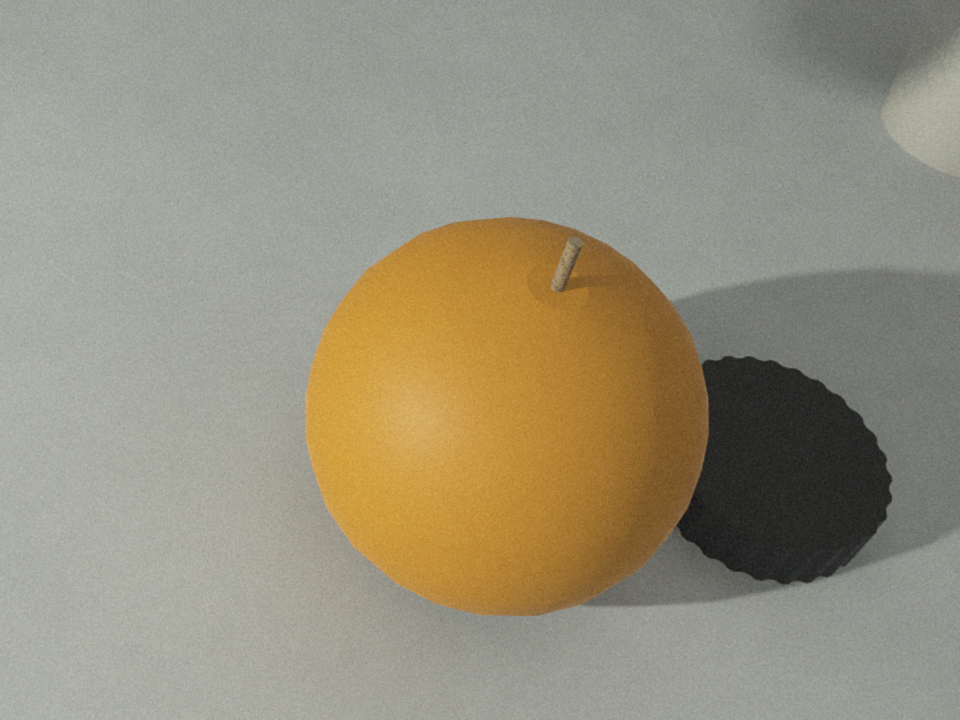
Which is the more faraway one, the surface at (565, 228) or the cap located at (783, 475)? Tell me briefly. -> The cap located at (783, 475) is further away.
The surface at (627, 376) and the surface at (845, 417): which one is nearer to the camera? Tell me briefly. -> The surface at (627, 376) is closer to the camera.
i need the depth for the surface at (442, 529)
Tell me briefly. -> Roughly 17.8 cm from the viewpoint.
Please determine whether the surface at (581, 527) is closer to the camera than the surface at (404, 183). Answer yes or no. -> Yes.
How far are the surface at (627, 376) and the cap located at (783, 475) from each other? Tell me briefly. -> 8.0 cm or so.
